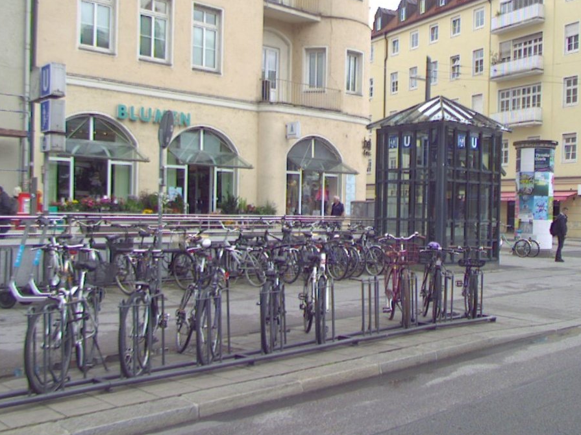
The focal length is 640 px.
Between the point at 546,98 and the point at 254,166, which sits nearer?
the point at 254,166

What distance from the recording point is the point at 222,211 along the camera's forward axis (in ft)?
76.4

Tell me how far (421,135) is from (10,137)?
38.2ft

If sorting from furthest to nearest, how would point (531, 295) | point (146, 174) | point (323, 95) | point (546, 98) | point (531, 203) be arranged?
1. point (546, 98)
2. point (323, 95)
3. point (531, 203)
4. point (146, 174)
5. point (531, 295)

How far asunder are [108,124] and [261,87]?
235 inches

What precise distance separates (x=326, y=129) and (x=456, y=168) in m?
11.1

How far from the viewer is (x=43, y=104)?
49.4 feet

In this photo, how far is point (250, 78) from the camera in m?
24.0

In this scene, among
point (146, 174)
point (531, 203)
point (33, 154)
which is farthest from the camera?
point (531, 203)

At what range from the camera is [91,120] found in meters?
20.5

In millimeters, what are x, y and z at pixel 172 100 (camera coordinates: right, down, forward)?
(-3988, -3807, 21981)

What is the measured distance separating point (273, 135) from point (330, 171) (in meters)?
3.17

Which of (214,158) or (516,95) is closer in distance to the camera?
(214,158)

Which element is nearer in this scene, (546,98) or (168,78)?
(168,78)

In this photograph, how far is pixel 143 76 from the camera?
70.0ft

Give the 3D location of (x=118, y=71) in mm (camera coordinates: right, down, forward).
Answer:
(-5469, -4483, 20803)

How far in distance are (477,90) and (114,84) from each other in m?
36.0

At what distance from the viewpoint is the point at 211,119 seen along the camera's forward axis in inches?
904

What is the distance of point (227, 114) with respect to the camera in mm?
23345

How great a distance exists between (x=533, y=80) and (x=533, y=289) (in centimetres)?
3645

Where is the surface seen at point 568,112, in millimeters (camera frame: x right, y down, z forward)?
(18642, -6769, 42383)

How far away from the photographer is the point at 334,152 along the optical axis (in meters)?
25.7

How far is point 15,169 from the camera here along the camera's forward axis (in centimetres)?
1816
